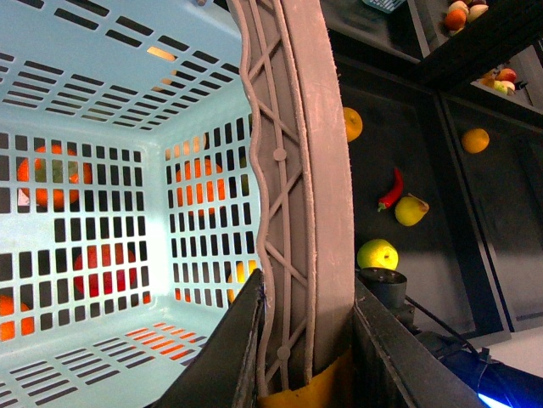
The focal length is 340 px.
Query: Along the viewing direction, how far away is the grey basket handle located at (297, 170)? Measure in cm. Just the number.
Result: 8.1
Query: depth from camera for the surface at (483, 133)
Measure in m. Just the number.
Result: 1.058
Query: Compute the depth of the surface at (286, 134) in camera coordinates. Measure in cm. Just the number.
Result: 8.4
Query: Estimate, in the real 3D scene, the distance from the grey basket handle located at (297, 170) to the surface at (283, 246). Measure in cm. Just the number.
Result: 1.9
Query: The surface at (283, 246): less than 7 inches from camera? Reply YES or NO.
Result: YES
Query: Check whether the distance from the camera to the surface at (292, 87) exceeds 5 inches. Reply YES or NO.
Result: NO
